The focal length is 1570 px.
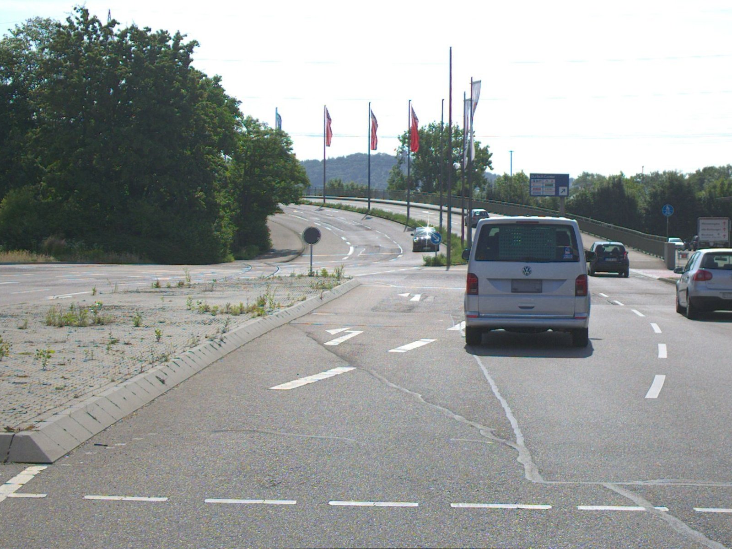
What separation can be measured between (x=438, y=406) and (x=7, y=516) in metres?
6.55

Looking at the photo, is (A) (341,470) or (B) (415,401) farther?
(B) (415,401)

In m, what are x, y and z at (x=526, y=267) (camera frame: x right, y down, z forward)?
(2.27, -0.10, 22.17)

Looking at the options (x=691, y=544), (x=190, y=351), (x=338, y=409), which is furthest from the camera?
(x=190, y=351)

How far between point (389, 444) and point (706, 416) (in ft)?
11.7

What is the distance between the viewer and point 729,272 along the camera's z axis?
3133 centimetres

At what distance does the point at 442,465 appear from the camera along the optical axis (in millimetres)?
10725

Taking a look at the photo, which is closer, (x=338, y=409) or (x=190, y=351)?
(x=338, y=409)

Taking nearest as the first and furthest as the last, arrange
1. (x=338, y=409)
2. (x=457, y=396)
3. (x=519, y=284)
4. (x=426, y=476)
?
(x=426, y=476), (x=338, y=409), (x=457, y=396), (x=519, y=284)

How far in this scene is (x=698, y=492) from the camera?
9715mm

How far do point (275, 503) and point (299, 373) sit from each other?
892cm

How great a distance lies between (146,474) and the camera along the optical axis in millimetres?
10059

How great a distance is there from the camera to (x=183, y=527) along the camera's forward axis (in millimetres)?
8405

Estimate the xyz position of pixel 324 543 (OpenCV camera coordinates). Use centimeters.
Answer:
(-21, 134, 786)

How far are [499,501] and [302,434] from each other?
10.7 ft

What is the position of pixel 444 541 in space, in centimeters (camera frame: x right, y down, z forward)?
(40, 135, 797)

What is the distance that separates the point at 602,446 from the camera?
11.8 meters

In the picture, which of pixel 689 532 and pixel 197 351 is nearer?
pixel 689 532

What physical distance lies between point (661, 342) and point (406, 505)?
52.6 ft

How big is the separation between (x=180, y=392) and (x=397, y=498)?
6.34 metres

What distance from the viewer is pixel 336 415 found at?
542 inches

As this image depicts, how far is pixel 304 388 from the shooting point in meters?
16.2

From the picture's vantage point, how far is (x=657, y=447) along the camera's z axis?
1162cm
